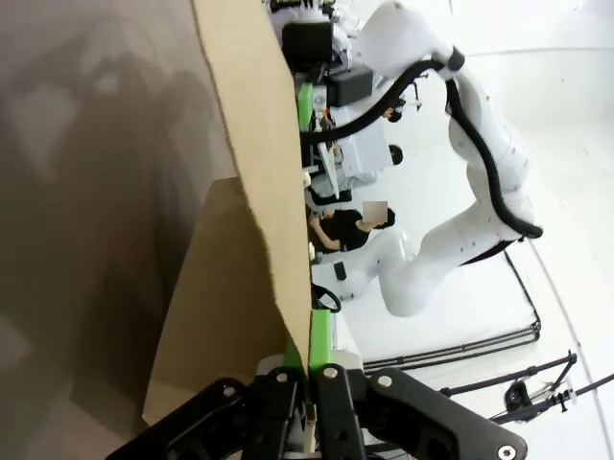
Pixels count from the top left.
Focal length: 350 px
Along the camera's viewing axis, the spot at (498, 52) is 332 cm out.
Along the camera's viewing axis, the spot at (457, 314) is 261 cm out.
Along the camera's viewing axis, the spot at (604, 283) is 221 cm out.
